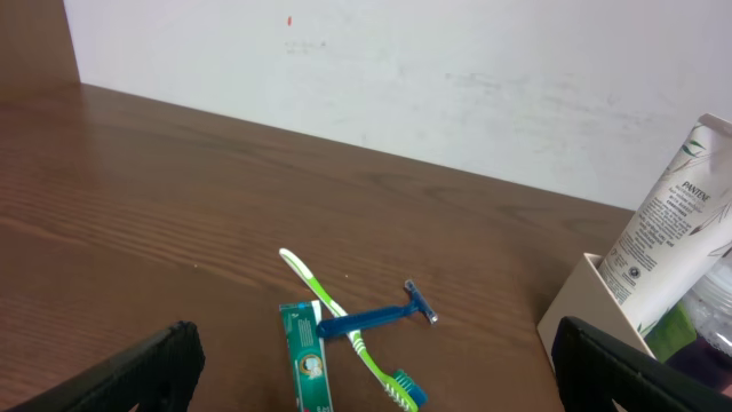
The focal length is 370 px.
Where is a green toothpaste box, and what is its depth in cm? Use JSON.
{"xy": [301, 314], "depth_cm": 29.3}
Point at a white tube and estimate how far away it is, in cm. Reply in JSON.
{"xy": [675, 240], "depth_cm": 24.1}
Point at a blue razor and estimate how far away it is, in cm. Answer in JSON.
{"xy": [336, 326], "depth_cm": 28.5}
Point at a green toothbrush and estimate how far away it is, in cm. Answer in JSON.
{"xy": [392, 383], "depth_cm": 25.9}
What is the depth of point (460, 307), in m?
0.350
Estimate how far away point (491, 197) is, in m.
0.559
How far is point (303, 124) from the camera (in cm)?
61.6
